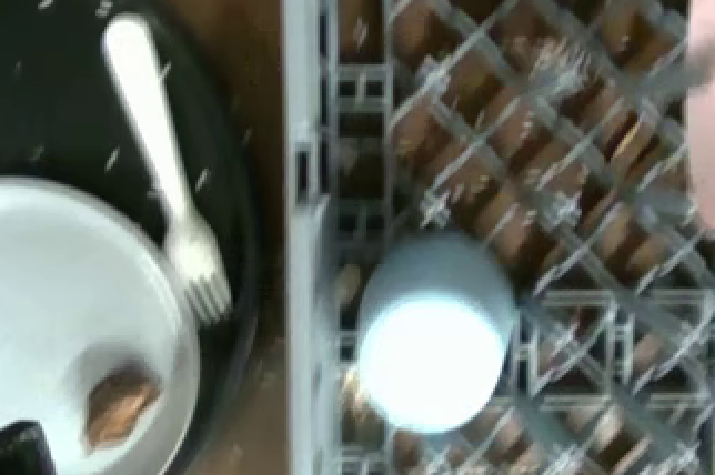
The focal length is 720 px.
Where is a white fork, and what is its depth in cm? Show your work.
Pixel: (129, 49)
Endpoints: (118, 17), (213, 320)
Size in the image = sqrt((213 - 118)**2 + (320 - 17)**2) = 318 px
Physical size ~ 16.0 cm
Depth = focal length * physical size / size in the image = 720 * 16.0 / 318 = 36.2 cm
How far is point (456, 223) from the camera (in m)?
0.376
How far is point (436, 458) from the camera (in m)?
0.387
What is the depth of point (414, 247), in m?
0.341
